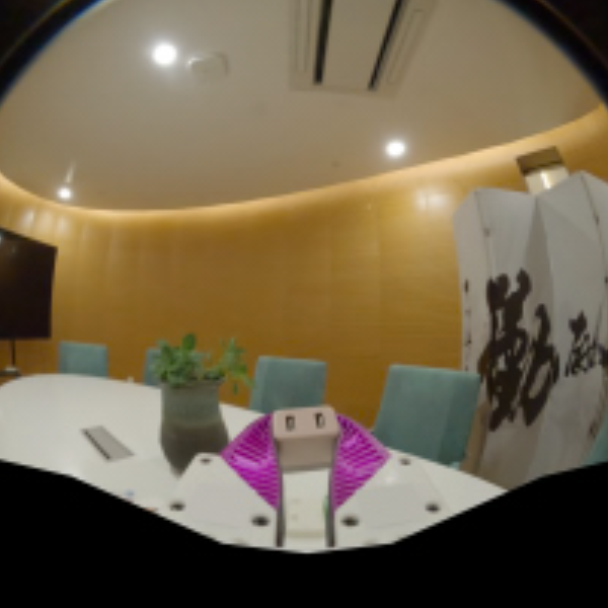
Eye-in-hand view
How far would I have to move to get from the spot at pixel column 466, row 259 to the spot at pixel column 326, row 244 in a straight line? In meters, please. 1.68 metres.
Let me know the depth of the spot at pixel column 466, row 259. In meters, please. 1.24 metres.
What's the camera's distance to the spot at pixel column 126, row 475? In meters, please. 0.46 metres.
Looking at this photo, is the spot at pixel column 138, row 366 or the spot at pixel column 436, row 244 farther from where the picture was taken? The spot at pixel column 138, row 366.
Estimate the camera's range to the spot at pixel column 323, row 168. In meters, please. 2.37 metres.
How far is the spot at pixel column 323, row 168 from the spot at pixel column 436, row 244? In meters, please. 1.29 metres.
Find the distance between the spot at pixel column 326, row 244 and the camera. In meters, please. 2.75 metres.
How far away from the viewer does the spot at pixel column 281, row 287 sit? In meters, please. 2.96 metres.
